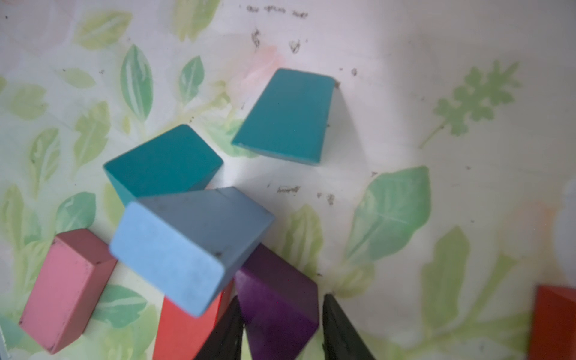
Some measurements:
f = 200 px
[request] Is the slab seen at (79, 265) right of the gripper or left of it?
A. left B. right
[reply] A.
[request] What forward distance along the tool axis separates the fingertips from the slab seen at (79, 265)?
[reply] 17 mm.
